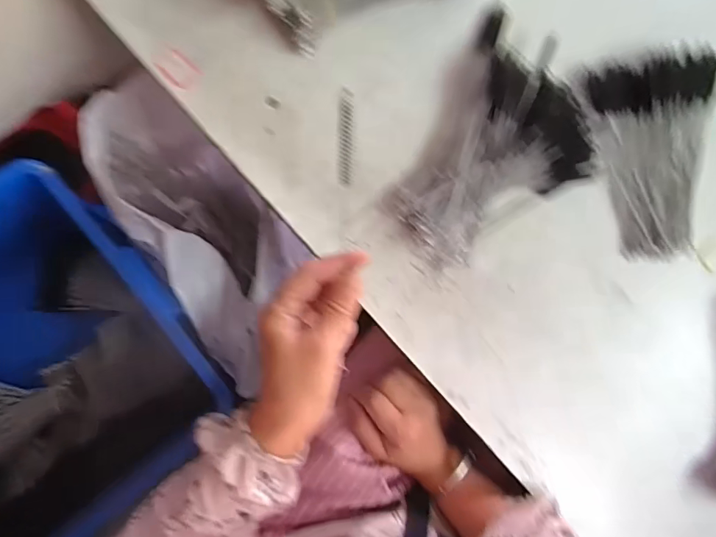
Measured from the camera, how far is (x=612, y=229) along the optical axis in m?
0.470

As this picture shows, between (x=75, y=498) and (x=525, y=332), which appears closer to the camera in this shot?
(x=525, y=332)

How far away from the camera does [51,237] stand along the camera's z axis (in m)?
0.680

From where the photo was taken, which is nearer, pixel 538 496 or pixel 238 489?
pixel 238 489

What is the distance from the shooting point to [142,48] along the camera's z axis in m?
0.406

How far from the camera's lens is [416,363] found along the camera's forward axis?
417 millimetres

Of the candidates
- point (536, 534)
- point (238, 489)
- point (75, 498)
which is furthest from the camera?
point (75, 498)

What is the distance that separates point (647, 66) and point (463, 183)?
239mm

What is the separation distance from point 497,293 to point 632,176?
18.8 cm

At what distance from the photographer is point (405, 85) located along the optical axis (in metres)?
0.438

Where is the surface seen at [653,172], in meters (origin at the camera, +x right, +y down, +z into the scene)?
(0.296, -0.096, 0.464)

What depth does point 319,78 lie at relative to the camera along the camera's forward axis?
43.1 centimetres

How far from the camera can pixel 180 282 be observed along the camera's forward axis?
1.961 feet

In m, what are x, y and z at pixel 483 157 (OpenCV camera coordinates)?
(0.114, -0.102, 0.420)

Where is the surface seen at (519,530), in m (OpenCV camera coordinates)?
(0.135, 0.219, 0.382)

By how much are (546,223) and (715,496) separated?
0.295 meters

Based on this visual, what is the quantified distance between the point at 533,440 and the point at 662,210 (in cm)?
26.1

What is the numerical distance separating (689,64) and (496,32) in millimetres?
194

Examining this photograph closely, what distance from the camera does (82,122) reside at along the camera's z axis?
0.529 metres

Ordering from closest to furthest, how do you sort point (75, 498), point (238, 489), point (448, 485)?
point (238, 489) → point (448, 485) → point (75, 498)

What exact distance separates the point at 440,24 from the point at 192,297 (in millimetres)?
447

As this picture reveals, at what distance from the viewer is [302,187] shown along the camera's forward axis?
424 mm

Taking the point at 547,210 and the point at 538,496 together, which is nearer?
the point at 538,496
